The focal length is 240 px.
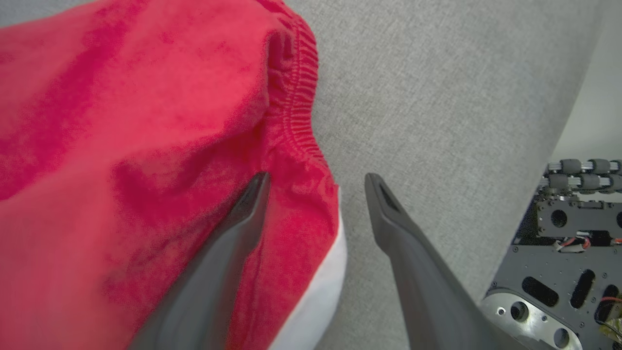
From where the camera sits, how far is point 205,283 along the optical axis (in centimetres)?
6.0

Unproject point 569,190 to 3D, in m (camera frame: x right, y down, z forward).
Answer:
(0.334, 0.030, 0.288)

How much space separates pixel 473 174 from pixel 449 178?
0.016m

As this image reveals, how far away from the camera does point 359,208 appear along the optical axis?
127 mm

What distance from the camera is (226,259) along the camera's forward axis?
0.219 feet

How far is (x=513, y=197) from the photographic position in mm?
139

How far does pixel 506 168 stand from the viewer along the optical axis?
0.454 feet

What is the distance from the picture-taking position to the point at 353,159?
0.129 m

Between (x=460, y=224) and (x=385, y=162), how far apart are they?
5.7cm

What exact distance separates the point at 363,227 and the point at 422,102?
78mm

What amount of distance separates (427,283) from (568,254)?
430 millimetres

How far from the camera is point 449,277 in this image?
6.1 centimetres

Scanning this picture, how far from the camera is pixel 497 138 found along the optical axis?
139mm

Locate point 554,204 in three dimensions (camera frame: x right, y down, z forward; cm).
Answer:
(32.3, 5.0, 29.9)

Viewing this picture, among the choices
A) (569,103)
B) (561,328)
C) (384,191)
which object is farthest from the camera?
(561,328)

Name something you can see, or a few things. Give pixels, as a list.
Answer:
- red cloth (122, 146)

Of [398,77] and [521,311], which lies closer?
[398,77]

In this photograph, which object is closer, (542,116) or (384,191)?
(384,191)
